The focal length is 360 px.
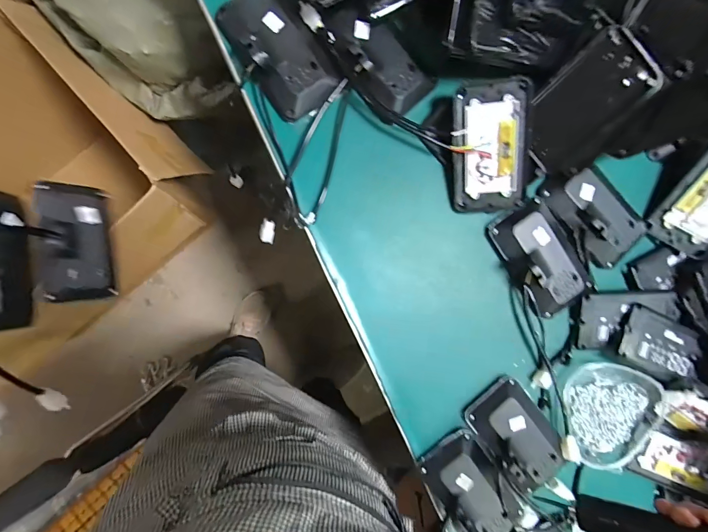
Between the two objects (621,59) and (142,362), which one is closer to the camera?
(621,59)

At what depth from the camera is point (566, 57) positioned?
440mm

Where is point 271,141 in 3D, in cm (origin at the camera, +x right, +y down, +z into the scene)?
(-10.8, -16.2, 46.5)

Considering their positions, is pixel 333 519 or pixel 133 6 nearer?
pixel 333 519

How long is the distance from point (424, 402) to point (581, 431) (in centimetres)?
24.3

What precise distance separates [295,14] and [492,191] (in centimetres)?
33.3

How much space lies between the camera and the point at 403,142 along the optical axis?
489mm

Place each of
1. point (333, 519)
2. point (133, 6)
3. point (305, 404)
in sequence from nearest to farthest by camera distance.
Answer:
1. point (333, 519)
2. point (133, 6)
3. point (305, 404)

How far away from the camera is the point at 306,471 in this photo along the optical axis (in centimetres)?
35.1

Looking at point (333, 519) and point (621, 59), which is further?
point (621, 59)

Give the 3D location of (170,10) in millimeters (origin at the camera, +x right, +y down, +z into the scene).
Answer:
(-291, -403, 563)

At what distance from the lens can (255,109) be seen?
458mm

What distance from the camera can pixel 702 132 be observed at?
0.49m

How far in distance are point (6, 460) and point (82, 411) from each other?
0.20 metres

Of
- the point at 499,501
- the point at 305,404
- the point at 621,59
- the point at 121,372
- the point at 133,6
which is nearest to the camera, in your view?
the point at 621,59

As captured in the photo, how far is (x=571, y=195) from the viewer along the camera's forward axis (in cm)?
49.7

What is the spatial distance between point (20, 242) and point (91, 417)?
97.1 cm

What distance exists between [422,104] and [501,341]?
35.0cm

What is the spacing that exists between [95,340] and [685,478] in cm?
144.2

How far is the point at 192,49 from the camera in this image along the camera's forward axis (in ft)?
2.11

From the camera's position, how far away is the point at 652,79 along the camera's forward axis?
0.42 m

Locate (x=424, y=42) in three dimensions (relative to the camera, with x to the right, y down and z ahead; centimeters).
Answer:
(9.4, -29.5, 47.3)

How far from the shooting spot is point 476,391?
20.17 inches
